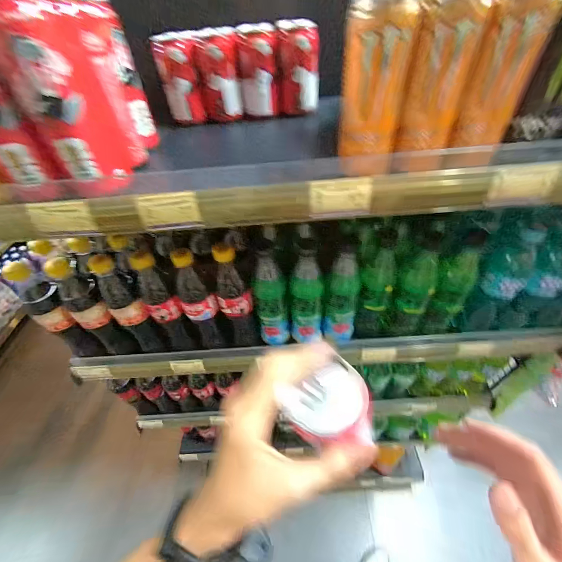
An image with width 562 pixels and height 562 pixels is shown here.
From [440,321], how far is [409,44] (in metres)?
0.44

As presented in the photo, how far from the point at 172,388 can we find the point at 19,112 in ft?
1.89

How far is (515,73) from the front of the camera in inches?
9.98

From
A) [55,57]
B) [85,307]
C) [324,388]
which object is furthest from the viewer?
[85,307]

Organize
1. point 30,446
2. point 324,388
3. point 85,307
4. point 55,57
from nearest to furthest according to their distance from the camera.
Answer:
point 324,388
point 55,57
point 85,307
point 30,446

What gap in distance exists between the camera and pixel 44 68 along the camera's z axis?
0.770 ft

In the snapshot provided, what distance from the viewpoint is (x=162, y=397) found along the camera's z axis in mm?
710

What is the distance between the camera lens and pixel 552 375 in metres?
0.59

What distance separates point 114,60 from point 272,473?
0.48 metres

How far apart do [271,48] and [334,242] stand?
0.32 meters

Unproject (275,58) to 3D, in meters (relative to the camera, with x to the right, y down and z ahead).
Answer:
(-0.009, -0.354, 0.438)

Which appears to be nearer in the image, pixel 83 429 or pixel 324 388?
pixel 324 388

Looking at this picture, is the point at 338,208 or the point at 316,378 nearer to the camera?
the point at 316,378

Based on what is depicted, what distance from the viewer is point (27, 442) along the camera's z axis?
5.331 ft

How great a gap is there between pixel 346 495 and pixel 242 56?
1611mm

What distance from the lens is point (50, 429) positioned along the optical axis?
5.408ft

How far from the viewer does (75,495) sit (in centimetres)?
161.5

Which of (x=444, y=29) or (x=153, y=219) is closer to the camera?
(x=444, y=29)

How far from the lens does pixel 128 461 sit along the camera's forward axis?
167.6cm

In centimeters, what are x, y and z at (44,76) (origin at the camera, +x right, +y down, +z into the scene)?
(-20.4, -17.7, 23.8)

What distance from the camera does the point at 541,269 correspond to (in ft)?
1.41

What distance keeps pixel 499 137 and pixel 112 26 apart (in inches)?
17.95

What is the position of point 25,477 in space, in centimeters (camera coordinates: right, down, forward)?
(-144.2, 110.7, 155.4)
